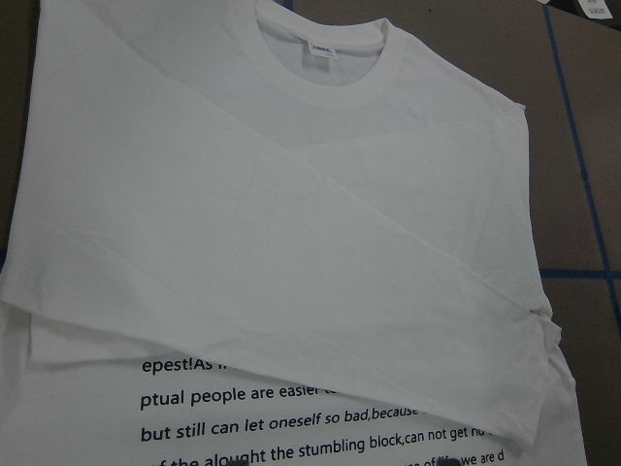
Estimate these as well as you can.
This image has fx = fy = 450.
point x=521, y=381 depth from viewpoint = 436 millimetres
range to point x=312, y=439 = 345 millimetres
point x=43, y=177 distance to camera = 322 millimetres
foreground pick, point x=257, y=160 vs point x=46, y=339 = Point x=46, y=339
